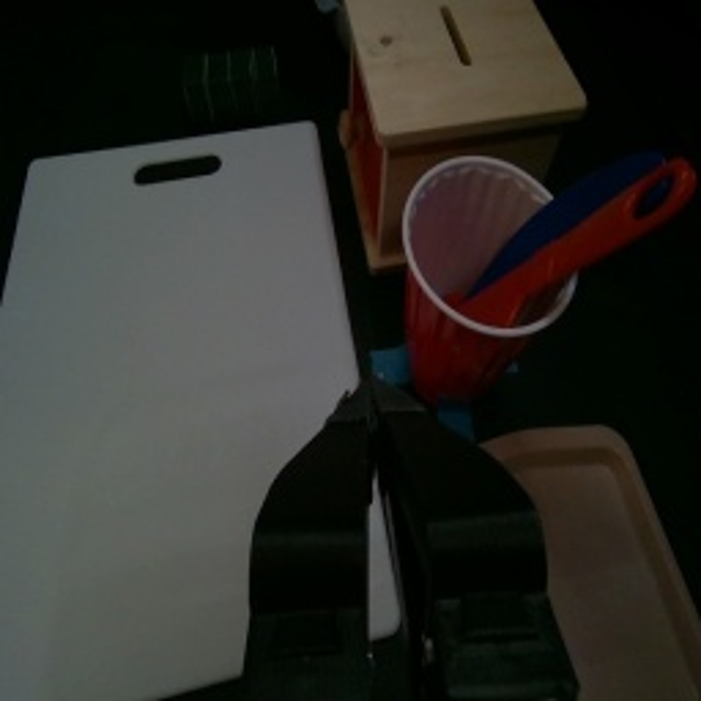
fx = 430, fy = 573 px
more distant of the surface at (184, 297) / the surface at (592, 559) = The surface at (184, 297)
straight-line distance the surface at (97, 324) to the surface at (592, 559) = 36.5 centimeters
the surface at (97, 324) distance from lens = 32.4 centimeters
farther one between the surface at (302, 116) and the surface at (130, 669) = The surface at (302, 116)
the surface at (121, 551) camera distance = 25.7 centimeters
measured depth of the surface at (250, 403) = 29.8 centimeters
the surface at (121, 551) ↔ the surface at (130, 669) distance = 5.0 centimeters
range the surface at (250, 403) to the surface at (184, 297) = 9.2 centimeters
